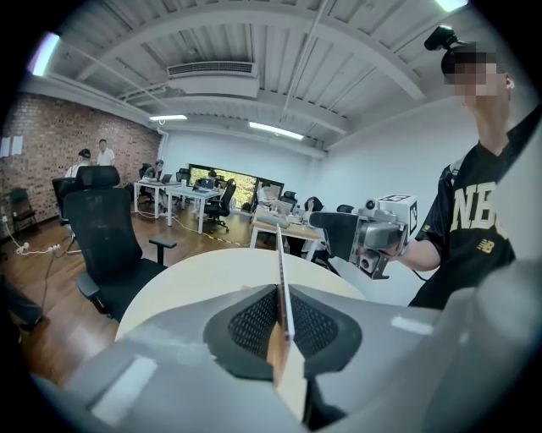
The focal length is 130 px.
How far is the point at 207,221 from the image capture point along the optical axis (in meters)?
2.756

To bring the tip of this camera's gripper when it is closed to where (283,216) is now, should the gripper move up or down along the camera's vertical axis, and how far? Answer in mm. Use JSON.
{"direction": "up", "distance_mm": 118}

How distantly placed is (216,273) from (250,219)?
132.40 inches

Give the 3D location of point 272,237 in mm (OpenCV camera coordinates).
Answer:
(-62, 371, 2850)

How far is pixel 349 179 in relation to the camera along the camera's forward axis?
6.871ft

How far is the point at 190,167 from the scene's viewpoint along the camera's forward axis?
3714mm

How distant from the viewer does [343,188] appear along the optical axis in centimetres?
224.9

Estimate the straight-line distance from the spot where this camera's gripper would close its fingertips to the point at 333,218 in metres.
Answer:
0.134

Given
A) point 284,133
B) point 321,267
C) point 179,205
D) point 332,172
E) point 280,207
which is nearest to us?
point 321,267

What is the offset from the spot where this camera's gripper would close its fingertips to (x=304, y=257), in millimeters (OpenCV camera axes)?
(408, 470, 1645)

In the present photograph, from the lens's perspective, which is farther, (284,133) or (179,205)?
(179,205)

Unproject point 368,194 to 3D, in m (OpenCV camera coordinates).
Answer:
(1.361, -0.390, 1.601)

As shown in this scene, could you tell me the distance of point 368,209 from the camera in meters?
0.207

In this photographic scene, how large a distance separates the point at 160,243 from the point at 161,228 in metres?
1.808

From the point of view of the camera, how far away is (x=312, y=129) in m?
2.878

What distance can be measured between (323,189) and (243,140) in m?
2.800

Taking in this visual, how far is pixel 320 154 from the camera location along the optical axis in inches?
123.61

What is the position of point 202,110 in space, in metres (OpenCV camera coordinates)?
(-1.997, -3.066, 2.604)

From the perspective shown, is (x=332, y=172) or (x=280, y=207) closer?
(x=280, y=207)

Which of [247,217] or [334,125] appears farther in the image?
[247,217]

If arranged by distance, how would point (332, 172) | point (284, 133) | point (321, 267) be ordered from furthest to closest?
point (332, 172), point (284, 133), point (321, 267)

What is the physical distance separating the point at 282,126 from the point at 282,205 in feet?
8.804

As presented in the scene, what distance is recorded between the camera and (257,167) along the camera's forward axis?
3837 millimetres

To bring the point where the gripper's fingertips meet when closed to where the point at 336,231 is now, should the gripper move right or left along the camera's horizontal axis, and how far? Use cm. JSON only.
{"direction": "right", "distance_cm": 9.5}

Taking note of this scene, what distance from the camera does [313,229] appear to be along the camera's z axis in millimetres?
1614

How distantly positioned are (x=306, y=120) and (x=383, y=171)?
2.176 metres

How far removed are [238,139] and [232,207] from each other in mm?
2178
